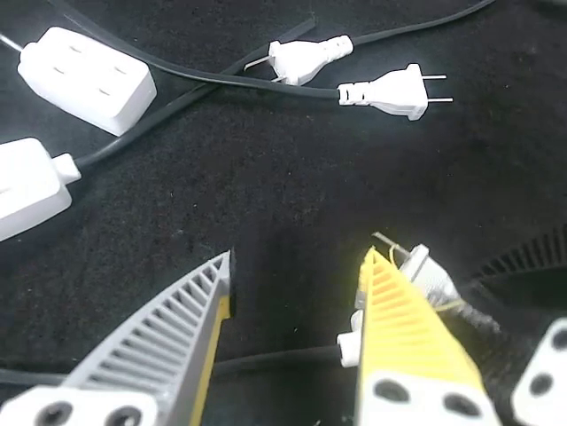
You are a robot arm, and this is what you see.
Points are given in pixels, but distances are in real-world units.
> Give an estimate of the distance between the point at (256, 310) and the point at (514, 161).
Approximately 13.4 cm.
> Out of the point at (256, 310) and the point at (489, 376), which one is the farther away?
The point at (256, 310) is the more distant one.
> The point at (333, 62) is how far from the camera?
Roughly 19.6 cm from the viewpoint.
> At what distance from the camera does the point at (234, 23) appear?
Close to 20.0 cm.
> What is the distance between the point at (333, 62) and the point at (34, 20), measured point to point?
My estimate is 14.4 cm.
